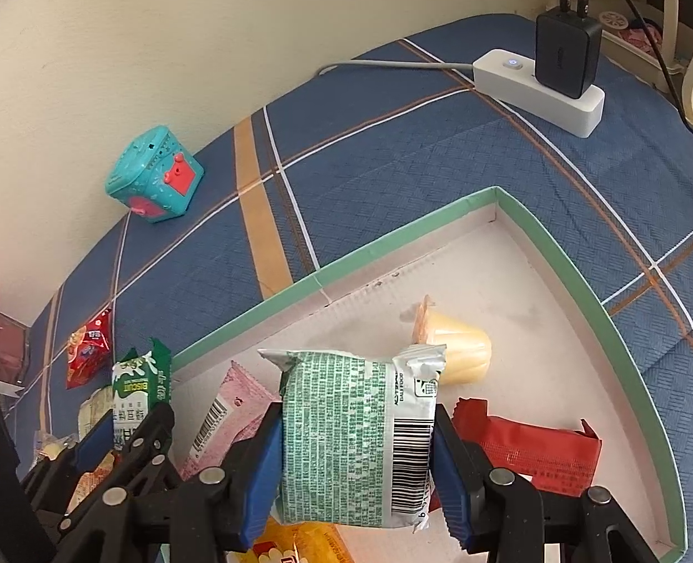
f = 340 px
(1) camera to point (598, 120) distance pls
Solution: 20.3 cm
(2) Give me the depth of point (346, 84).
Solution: 33.8 cm
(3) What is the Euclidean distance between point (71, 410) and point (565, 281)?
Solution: 49.2 cm
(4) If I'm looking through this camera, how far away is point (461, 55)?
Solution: 30.3 cm
